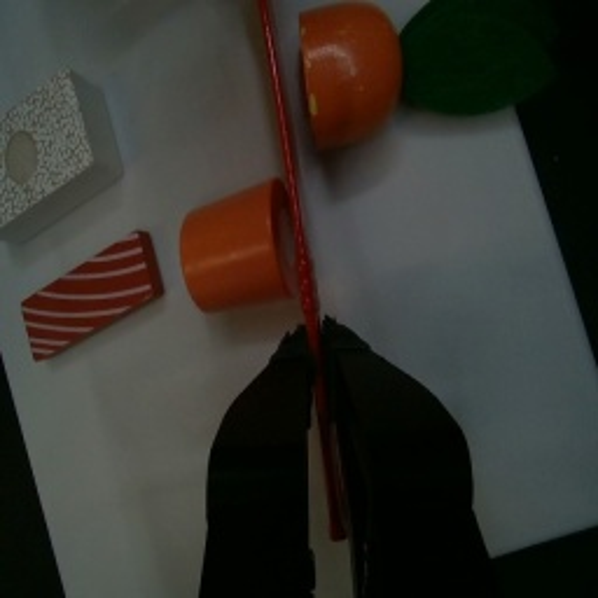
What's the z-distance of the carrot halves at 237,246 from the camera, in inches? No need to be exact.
approx. 5 in

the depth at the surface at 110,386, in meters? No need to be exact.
approx. 0.18 m

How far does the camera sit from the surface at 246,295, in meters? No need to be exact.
approx. 0.14 m

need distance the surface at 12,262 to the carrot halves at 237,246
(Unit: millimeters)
approx. 146 mm

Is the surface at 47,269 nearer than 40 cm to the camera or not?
yes

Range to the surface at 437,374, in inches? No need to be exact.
approx. 6 in

